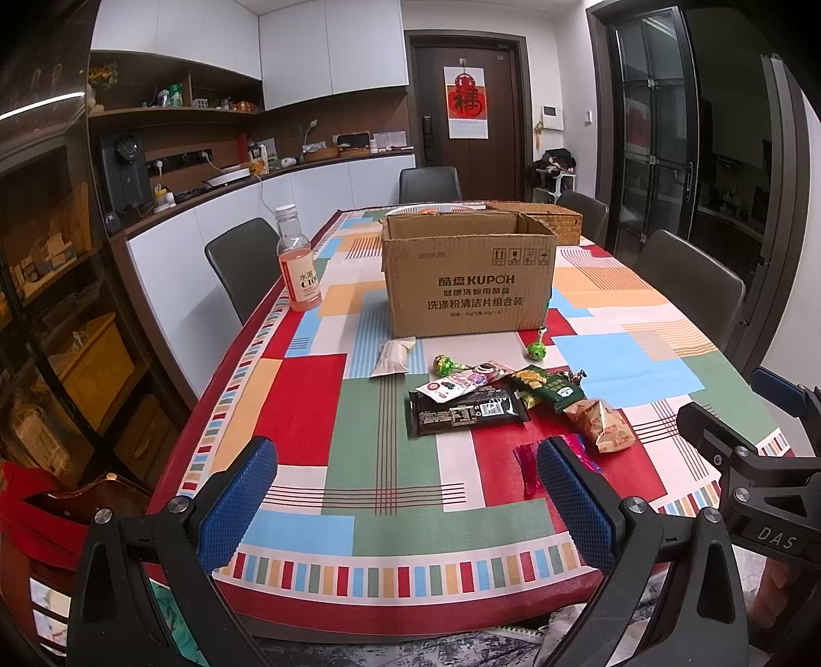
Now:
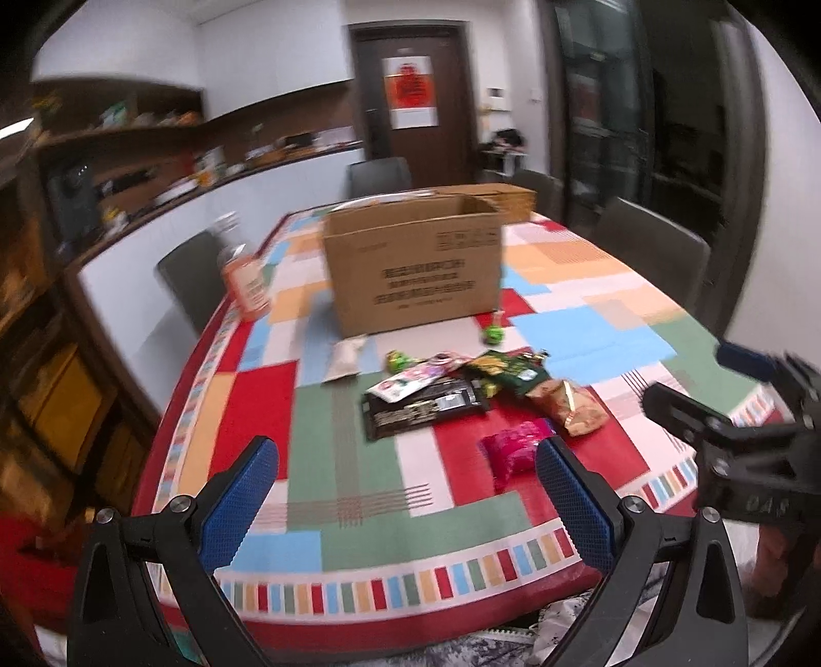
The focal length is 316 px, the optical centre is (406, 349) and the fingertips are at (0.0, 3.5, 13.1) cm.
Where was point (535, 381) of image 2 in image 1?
[572, 398]
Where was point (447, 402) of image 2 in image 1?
[488, 409]
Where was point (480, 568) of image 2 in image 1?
[502, 566]
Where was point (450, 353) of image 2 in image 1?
[494, 364]
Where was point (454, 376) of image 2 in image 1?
[496, 385]
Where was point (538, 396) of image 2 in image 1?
[573, 413]
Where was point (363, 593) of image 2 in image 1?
[388, 579]
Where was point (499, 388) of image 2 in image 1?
[538, 401]
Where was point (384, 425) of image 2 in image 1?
[426, 423]
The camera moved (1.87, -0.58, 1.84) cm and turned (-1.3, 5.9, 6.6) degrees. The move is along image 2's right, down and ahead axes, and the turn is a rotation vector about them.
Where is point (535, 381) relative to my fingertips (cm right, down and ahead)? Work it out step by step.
Match in image 1: (572, 398)
Lens distortion: too large to triangulate
Depth ≈ 30.1 cm
Right of the camera ≈ 13.1 cm
Down from the camera ≈ 3.3 cm
From the fingertips = (right, down, depth) − fingertips = (13.1, 3.3, 30.1) − (0.0, 3.5, 13.1) = (13.1, -0.2, 17.0) cm
Between the fingers? no
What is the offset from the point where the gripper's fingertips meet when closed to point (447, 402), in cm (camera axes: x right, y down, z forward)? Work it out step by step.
Match in image 1: (488, 409)
Lens distortion: too large to triangulate
Depth ≈ 31.0 cm
Right of the camera = (x − centre x) × depth ÷ focal length = (447 − 406) × 31.0 ÷ 316 = 4.0 cm
Down from the camera = (y − centre y) × depth ÷ focal length = (402 − 349) × 31.0 ÷ 316 = 5.2 cm
From the fingertips = (right, down, depth) − fingertips = (4.0, 5.2, 31.0) − (0.0, 3.5, 13.1) = (4.0, 1.7, 17.9) cm
Between the fingers? no
